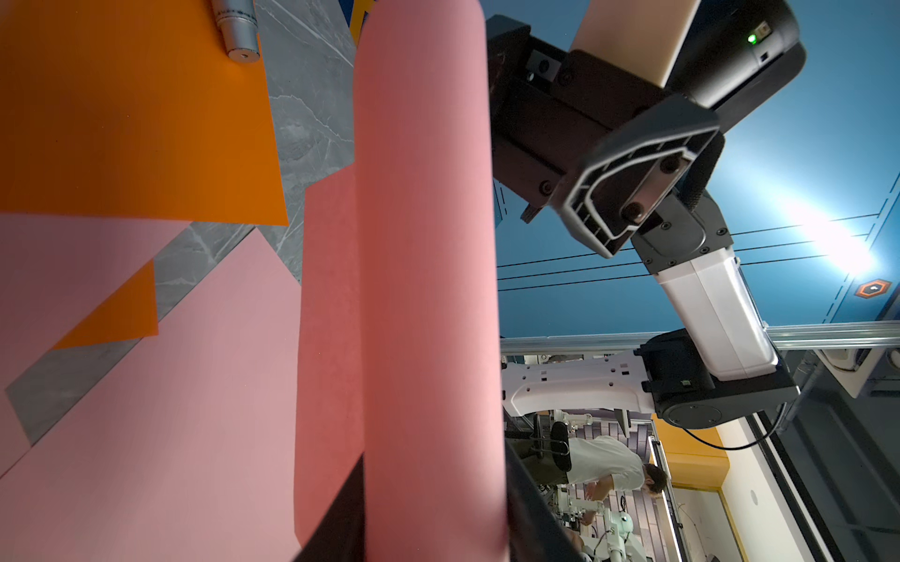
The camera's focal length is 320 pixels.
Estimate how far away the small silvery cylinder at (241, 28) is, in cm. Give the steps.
Real size ≈ 2.8 cm
Edge pixels: (221, 33), (256, 26)
Apparent size = sqrt((256 - 221)^2 + (33 - 26)^2) = 36 px
Distance from the camera = focal length * real size / apparent size = 320 * 2.8 / 36 = 24.9 cm
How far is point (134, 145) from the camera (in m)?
0.206
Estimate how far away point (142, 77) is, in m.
0.215
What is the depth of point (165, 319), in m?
0.212
